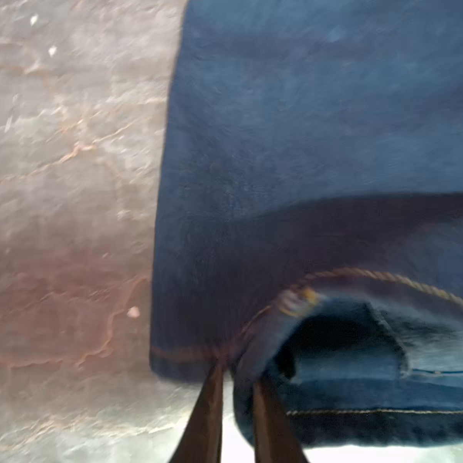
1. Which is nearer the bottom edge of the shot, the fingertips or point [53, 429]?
point [53, 429]
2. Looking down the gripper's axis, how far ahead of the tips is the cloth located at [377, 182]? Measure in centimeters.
~7.8 centimeters
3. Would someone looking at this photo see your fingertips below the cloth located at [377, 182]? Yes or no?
yes
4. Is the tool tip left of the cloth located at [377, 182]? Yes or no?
yes
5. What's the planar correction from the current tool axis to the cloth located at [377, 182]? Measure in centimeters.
right: 8.0 centimeters, up: 4.5 centimeters
